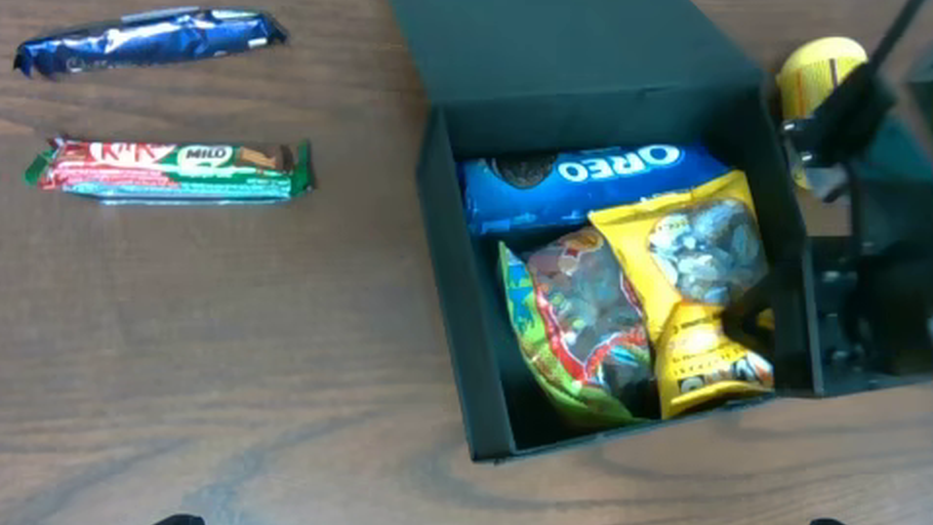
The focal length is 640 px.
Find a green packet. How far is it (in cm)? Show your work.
Location: (118, 172)
Endpoints: (167, 202), (168, 145)
Span in the image = √((168 − 167)² + (202 − 145)²) = 57 px
Real span ≈ 3.2 cm
Distance = focal length × real span ÷ span in the image = 640 × 3.2 ÷ 57 = 35.9 cm
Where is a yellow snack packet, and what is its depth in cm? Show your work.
Location: (682, 237)
Endpoints: (667, 195), (727, 399)
Span in the image = √((727 − 667)² + (399 − 195)²) = 213 px
Real span ≈ 12.1 cm
Distance = focal length × real span ÷ span in the image = 640 × 12.1 ÷ 213 = 36.4 cm
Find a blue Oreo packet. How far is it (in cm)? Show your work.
Location: (526, 190)
Endpoints: (592, 150), (598, 210)
Span in the image = √((598 − 592)² + (210 − 150)²) = 60 px
Real span ≈ 3.6 cm
Distance = focal length × real span ÷ span in the image = 640 × 3.6 ÷ 60 = 38.4 cm
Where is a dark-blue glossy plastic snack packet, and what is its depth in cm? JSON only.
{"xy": [166, 36], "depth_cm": 35.3}
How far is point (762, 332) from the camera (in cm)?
33.3
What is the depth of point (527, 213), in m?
0.363
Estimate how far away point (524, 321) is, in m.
0.349
